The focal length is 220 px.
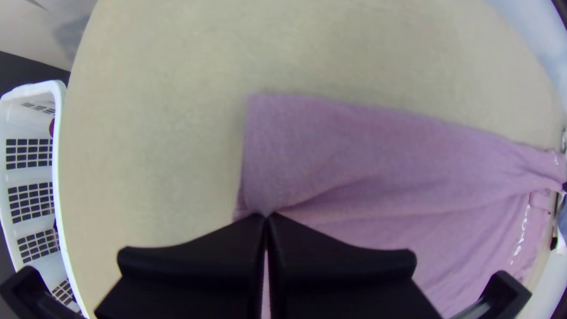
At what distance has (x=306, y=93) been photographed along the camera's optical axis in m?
0.154

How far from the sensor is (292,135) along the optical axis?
0.480 ft

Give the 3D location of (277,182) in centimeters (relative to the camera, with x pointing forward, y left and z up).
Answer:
(14.5, 0.4, -1.6)

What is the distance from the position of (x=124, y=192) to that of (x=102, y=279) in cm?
13.5

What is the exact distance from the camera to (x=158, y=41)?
15.0cm

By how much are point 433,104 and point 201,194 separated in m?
0.211

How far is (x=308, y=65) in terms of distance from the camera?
0.153 metres

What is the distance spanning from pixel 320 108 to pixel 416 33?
133 mm

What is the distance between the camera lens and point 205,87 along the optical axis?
153mm

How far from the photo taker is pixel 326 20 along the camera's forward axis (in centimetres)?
15.1

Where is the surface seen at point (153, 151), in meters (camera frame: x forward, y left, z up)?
(0.155, 0.105, 0.007)

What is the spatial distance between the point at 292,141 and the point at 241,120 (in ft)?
0.132

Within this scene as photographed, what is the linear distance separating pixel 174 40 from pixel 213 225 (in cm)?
16.0

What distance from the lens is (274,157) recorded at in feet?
0.480

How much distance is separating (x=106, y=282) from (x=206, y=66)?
0.264 metres

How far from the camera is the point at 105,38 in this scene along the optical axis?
14.7cm

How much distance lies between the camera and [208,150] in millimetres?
155

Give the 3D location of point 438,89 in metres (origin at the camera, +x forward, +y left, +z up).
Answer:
(0.156, -0.145, 0.064)
